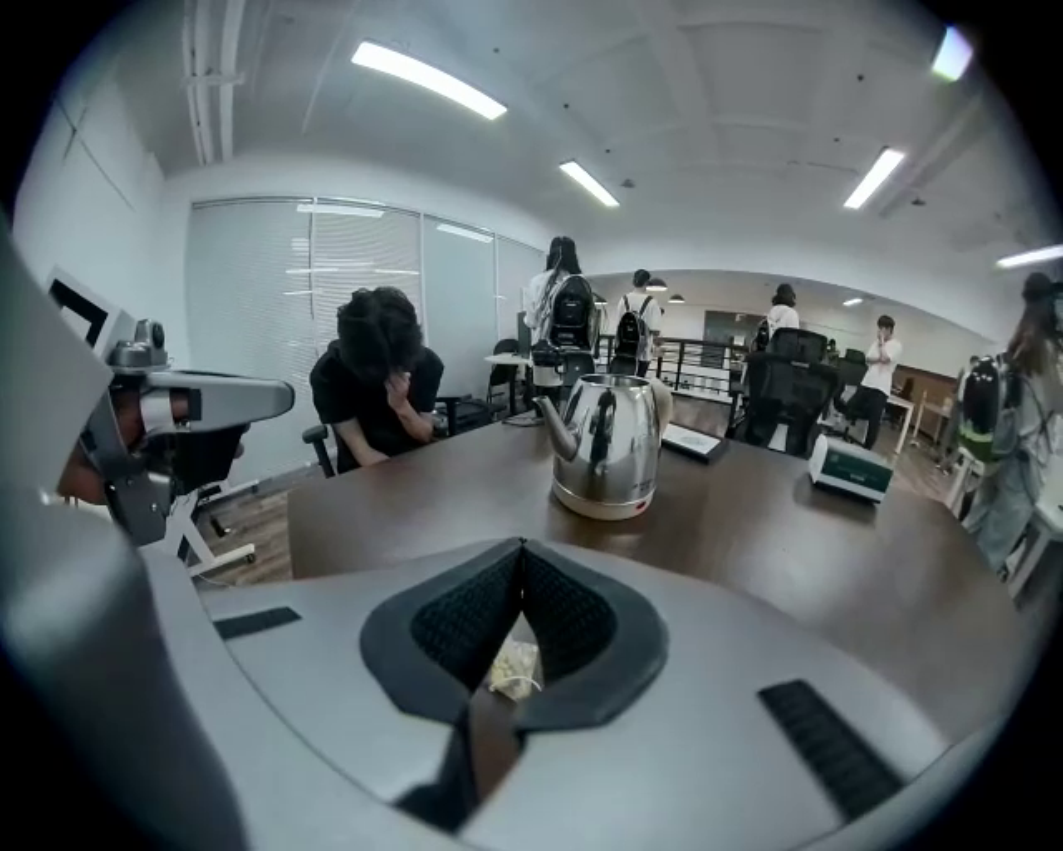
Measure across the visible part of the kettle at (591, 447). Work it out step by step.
Physical size ≈ 13.7 cm
Endpoints: (553, 447), (660, 447)
Apparent size = 660 − 553 = 107 px
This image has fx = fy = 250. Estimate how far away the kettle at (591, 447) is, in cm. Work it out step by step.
Depth = focal length × physical size / apparent size = 250 × 13.7 / 107 = 32.0 cm
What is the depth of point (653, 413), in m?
0.297
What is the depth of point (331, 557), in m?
0.230
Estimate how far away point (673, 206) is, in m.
2.854
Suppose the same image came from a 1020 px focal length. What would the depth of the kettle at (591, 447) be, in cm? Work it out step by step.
Depth = focal length × physical size / apparent size = 1020 × 13.7 / 107 = 130.6 cm
